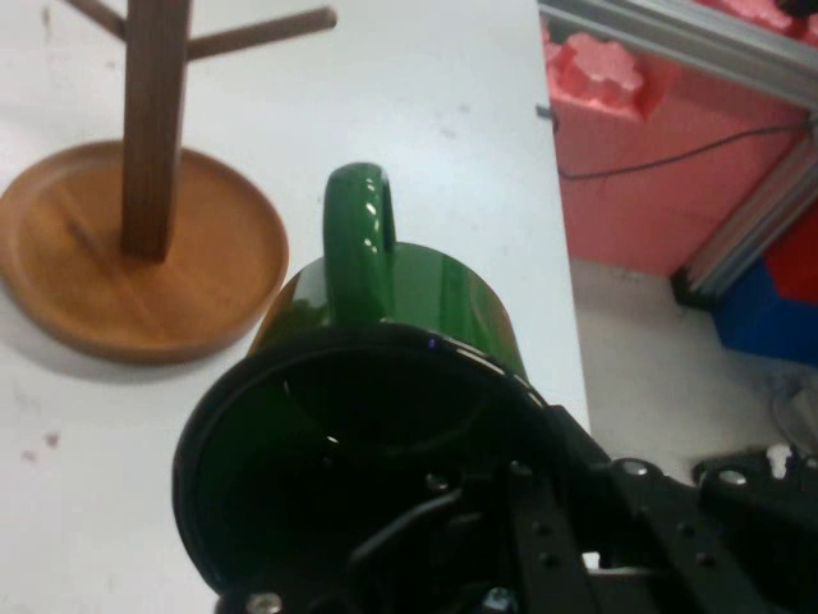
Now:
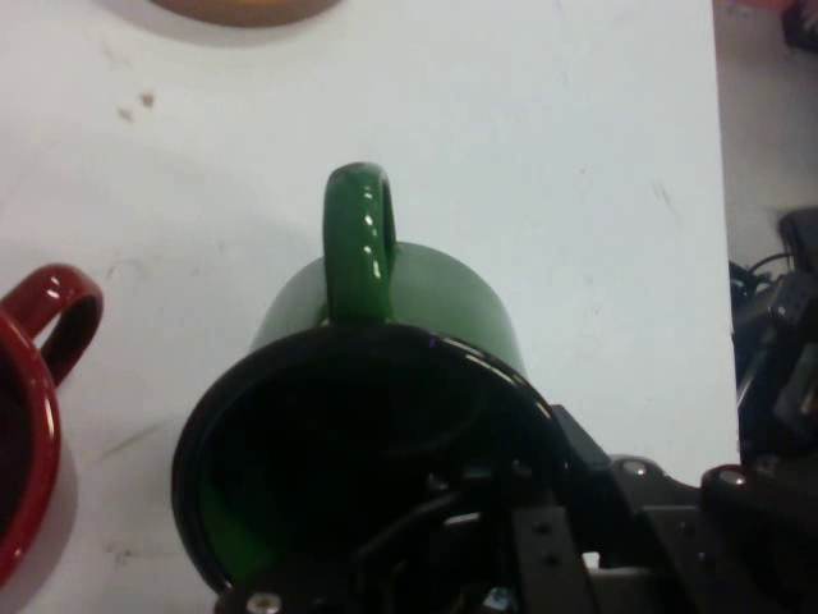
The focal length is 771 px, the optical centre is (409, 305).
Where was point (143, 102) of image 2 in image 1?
[48, 443]
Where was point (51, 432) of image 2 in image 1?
out of view
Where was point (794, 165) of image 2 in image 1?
[697, 414]
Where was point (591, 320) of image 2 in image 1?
out of view
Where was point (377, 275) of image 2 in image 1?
moved
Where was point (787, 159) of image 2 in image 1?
[690, 409]
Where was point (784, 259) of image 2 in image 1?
hidden
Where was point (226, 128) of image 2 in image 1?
[126, 462]
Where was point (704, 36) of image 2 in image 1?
[569, 347]
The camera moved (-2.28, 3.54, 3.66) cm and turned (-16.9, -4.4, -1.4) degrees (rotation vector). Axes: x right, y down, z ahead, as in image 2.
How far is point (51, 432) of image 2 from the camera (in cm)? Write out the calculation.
Match in image 1: out of view, so can't triangulate
Estimated depth ≈ 18.3 cm
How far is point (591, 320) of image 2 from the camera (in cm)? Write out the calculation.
Match in image 1: out of view, so can't triangulate
Estimated depth ≈ 33.4 cm
